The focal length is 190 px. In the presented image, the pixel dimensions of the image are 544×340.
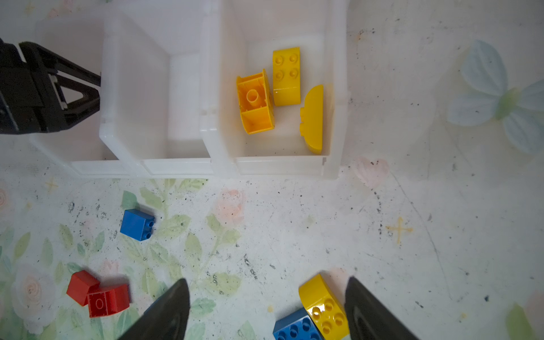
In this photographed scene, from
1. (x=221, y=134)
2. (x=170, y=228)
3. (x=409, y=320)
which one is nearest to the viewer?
(x=221, y=134)

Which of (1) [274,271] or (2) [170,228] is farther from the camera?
(2) [170,228]

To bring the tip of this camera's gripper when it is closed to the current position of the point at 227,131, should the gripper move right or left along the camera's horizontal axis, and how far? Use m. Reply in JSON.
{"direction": "left", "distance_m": 0.042}

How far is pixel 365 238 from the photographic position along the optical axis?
221 millimetres

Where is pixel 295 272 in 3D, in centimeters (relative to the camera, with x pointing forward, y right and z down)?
(23.6, 3.5, 11.2)

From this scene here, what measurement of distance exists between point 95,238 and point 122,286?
9.2 cm

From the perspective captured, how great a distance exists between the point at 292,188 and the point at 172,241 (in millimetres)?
189

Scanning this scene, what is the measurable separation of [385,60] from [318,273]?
0.805 feet

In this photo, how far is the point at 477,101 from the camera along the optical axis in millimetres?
198

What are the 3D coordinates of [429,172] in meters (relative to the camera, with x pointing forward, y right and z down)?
(0.209, 0.178, -0.004)

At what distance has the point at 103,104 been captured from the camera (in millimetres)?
212

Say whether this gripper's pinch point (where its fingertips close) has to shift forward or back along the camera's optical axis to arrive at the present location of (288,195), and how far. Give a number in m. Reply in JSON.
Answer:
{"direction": "forward", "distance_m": 0.148}

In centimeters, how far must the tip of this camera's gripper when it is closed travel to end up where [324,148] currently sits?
14.3

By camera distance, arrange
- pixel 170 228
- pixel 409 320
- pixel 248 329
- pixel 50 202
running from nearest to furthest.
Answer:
1. pixel 409 320
2. pixel 248 329
3. pixel 170 228
4. pixel 50 202

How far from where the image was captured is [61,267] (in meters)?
0.323

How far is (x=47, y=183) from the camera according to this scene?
0.339 meters

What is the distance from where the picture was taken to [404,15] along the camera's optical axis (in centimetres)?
21.5

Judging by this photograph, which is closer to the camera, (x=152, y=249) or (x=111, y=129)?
(x=111, y=129)

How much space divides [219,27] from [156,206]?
0.776ft

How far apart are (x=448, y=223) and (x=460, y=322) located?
9.5 cm

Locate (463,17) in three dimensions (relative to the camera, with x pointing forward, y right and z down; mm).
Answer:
(203, 209, -158)

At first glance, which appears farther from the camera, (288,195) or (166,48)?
(166,48)

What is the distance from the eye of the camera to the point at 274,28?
0.755 feet

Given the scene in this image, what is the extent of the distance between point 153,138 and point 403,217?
31.8cm

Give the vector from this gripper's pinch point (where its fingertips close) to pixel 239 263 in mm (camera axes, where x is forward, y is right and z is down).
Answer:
(158, -38, 57)

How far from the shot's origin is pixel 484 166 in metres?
0.198

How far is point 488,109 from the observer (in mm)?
196
